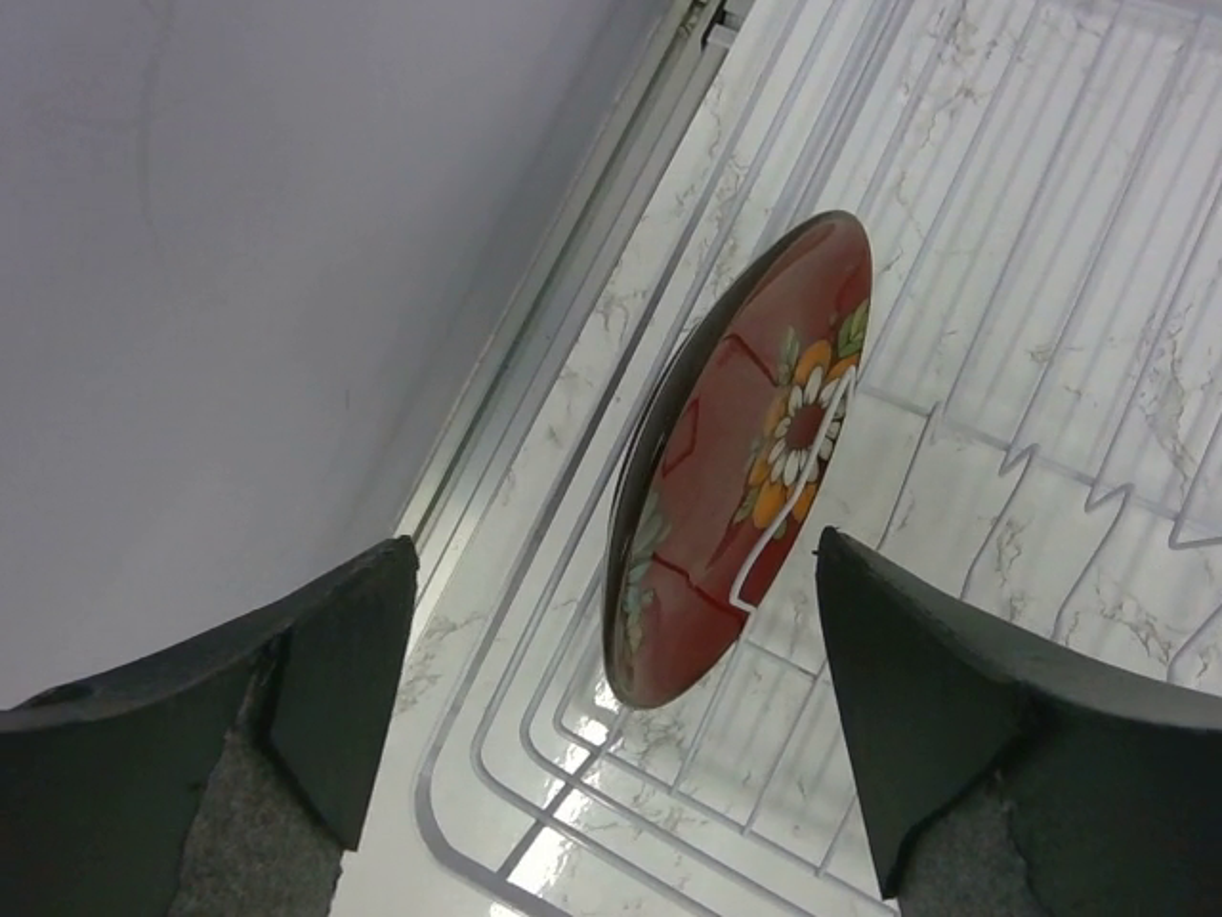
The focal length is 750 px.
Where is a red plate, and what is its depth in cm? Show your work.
Pixel: (736, 459)
Opposite edges: (626, 706), (828, 212)
Size in the image = sqrt((828 - 626)^2 + (706 - 212)^2) = 534 px
Physical size: about 14.6 cm
Distance = focal length * physical size / size in the image = 750 * 14.6 / 534 = 20.5 cm
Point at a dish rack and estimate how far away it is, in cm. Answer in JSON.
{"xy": [1070, 268], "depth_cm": 30.4}
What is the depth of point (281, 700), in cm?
9.1
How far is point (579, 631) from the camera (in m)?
0.313
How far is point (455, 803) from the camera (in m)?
0.311
